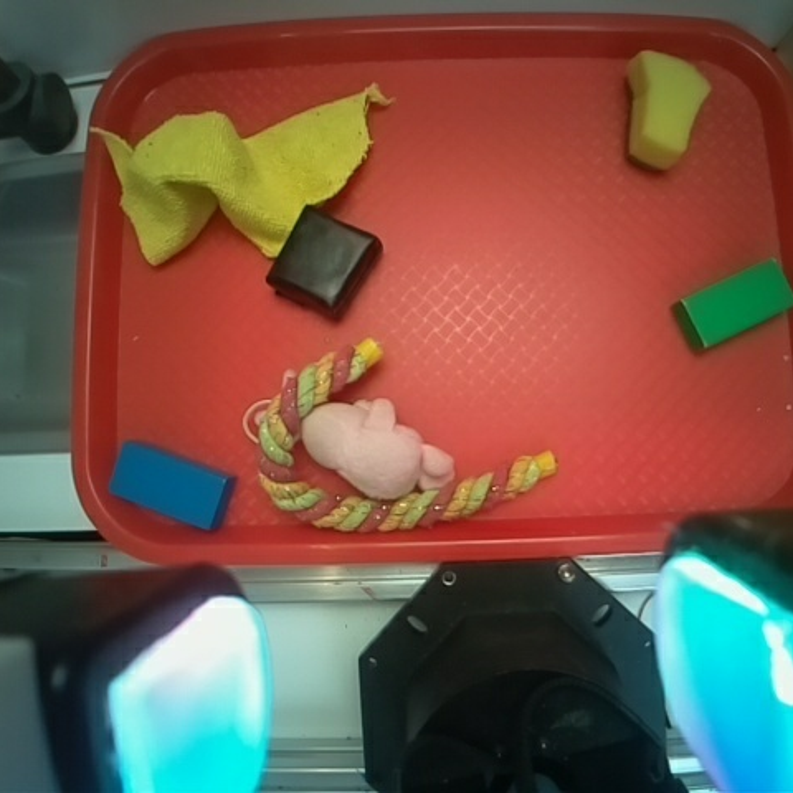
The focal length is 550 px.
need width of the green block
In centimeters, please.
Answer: 3
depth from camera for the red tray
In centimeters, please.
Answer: 30
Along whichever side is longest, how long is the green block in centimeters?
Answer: 7
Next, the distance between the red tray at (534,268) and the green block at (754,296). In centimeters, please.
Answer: 12
